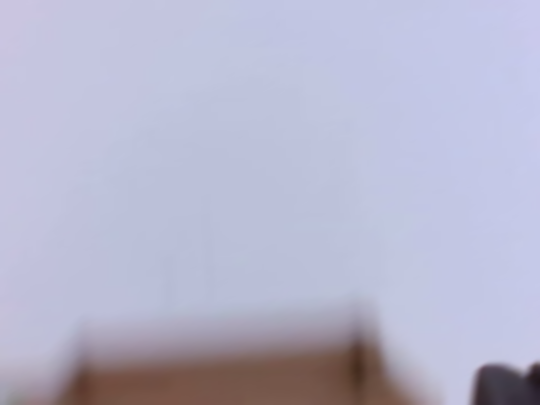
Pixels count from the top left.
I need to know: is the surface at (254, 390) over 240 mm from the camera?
Yes.
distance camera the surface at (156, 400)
469 mm.
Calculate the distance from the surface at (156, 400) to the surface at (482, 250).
359 mm.
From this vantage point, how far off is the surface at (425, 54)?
650 mm.
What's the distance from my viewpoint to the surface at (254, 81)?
647 mm.
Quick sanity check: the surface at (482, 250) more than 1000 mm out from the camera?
No.
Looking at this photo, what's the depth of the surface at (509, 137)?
663 mm.
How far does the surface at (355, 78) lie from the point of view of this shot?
651 mm.
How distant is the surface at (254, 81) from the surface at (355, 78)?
93 mm.
